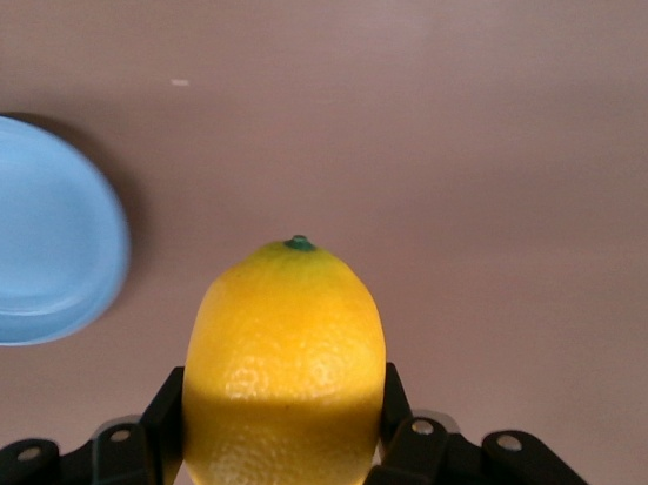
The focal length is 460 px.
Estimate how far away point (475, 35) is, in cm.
37.1
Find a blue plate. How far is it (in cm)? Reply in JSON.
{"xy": [32, 244], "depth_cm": 37.8}
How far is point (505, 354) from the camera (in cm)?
49.2
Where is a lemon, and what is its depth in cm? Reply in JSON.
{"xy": [282, 383], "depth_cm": 11.2}
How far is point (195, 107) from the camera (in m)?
0.365
